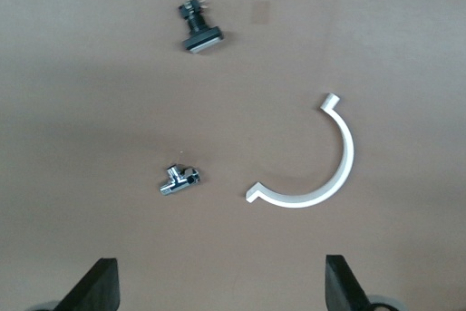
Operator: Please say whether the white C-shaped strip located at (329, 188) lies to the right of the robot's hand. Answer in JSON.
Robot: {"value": true}
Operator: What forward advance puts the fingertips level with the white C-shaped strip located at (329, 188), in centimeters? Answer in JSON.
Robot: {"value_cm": 34.5}
